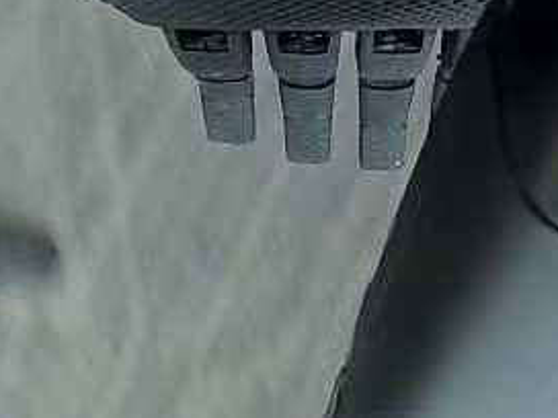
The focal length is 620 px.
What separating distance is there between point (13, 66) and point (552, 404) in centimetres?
56.6

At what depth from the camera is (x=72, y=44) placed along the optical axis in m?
0.563

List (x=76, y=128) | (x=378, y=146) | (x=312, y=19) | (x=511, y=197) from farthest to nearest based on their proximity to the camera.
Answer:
(x=76, y=128), (x=378, y=146), (x=312, y=19), (x=511, y=197)

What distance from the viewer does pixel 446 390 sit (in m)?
0.064

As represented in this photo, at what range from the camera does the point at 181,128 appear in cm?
62.5

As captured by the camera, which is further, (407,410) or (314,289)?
(314,289)

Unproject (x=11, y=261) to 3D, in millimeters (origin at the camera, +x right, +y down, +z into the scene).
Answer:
(-233, 43, 586)

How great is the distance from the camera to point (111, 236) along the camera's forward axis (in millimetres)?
621

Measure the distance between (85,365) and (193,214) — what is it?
0.570ft

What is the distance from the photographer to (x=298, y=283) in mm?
727

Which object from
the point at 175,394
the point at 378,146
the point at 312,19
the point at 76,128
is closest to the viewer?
the point at 312,19

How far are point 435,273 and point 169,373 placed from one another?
2.150 feet

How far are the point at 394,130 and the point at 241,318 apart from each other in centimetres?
55.0

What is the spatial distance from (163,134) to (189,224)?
98 mm

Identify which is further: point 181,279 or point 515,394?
point 181,279

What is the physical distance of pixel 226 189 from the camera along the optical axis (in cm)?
66.1

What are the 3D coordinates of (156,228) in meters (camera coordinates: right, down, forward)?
(-0.119, 0.017, 0.638)

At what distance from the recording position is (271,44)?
14.5 cm

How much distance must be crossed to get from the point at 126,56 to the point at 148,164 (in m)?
0.106

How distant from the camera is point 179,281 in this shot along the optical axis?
0.664 m

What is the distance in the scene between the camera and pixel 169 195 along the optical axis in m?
0.636

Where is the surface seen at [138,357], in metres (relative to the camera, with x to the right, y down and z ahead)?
(-0.138, 0.146, 0.664)
